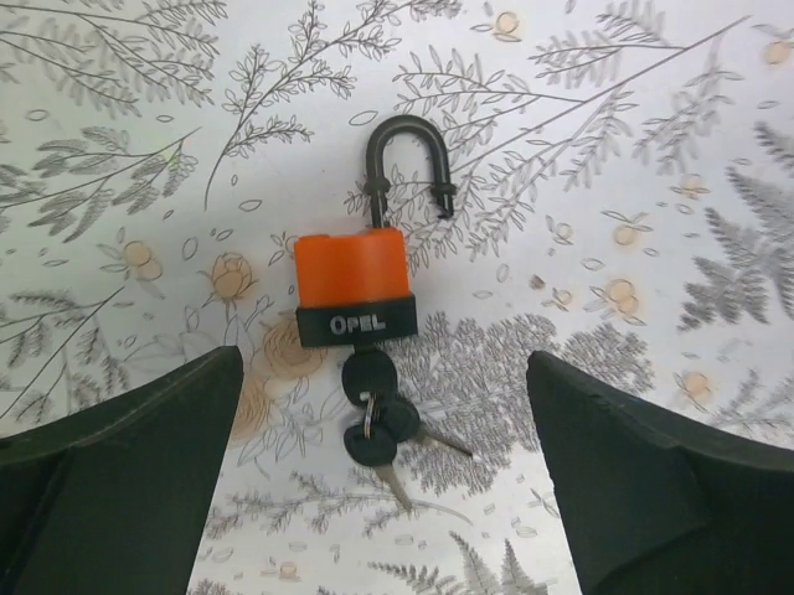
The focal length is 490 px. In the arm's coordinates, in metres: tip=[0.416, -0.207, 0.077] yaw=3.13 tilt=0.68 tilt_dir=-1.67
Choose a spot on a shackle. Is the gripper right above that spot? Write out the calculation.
Shackle: pixel (376, 186)
Spot straight below the gripper: (377, 331)
Gap right in the image ≈ -0.001 m
Gap up in the image ≈ 0.053 m
Image right, in the arm's axes = (cos(yaw), sin(yaw)) = (cos(3.13), sin(3.13)) = (-1.000, 0.012)
Image up, in the arm's axes = (-sin(yaw), cos(yaw)) = (-0.012, -1.000)
Move = gap right · image right + gap up · image up = -0.001 · (-1.000, 0.012) + 0.053 · (-0.012, -1.000) = (0.000, -0.053) m
New position = tip + move = (0.416, -0.207) + (0.000, -0.053) = (0.416, -0.260) m
Distance to move = √(0.000² + (-0.053)²) = 0.053 m
Lined up (within 0.02 m)? 0.053 ≥ 0.02, so no
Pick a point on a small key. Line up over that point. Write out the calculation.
Small key: pixel (376, 451)
Spot straight below the gripper: (377, 331)
Gap right in the image ≈ 0.000 m
Gap up in the image ≈ -0.059 m
Image right, in the arm's axes = (cos(yaw), sin(yaw)) = (cos(3.13), sin(3.13)) = (-1.000, 0.012)
Image up, in the arm's axes = (-sin(yaw), cos(yaw)) = (-0.012, -1.000)
Move = gap right · image right + gap up · image up = 0.000 · (-1.000, 0.012) + (-0.059) · (-0.012, -1.000) = (0.001, 0.059) m
New position = tip + move = (0.416, -0.207) + (0.001, 0.059) = (0.417, -0.148) m
Distance to move = √(0.001² + 0.059²) = 0.059 m
Lined up already (within 0.02 m)? 0.059 ≥ 0.02, so no
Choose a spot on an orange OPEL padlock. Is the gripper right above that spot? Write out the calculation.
Orange OPEL padlock: pixel (354, 290)
Spot straight below the gripper: (377, 331)
Gap right in the image ≈ -0.009 m
Gap up in the image ≈ 0.015 m
Image right, in the arm's axes = (cos(yaw), sin(yaw)) = (cos(3.13), sin(3.13)) = (-1.000, 0.012)
Image up, in the arm's axes = (-sin(yaw), cos(yaw)) = (-0.012, -1.000)
Move = gap right · image right + gap up · image up = -0.009 · (-1.000, 0.012) + 0.015 · (-0.012, -1.000) = (0.009, -0.015) m
New position = tip + move = (0.416, -0.207) + (0.009, -0.015) = (0.425, -0.222) m
Distance to move = √(0.009² + (-0.015)²) = 0.017 m
Lined up (within 0.02 m)? 0.017 < 0.02, so yes
